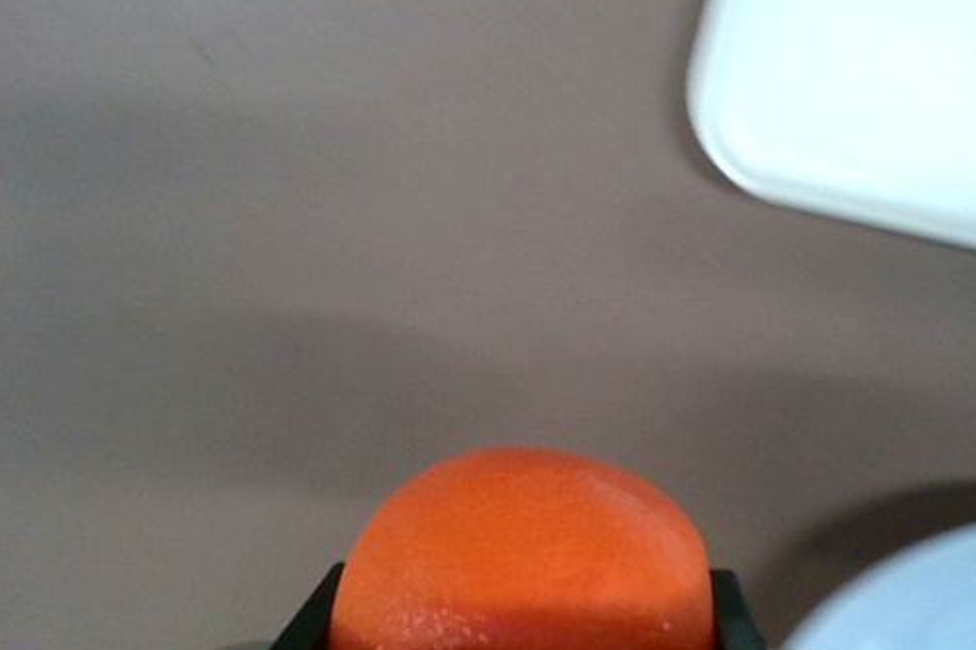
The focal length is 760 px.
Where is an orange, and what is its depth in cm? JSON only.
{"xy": [521, 649], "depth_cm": 12.1}
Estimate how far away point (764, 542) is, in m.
0.311
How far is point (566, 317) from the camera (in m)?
0.282
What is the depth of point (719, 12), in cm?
24.4
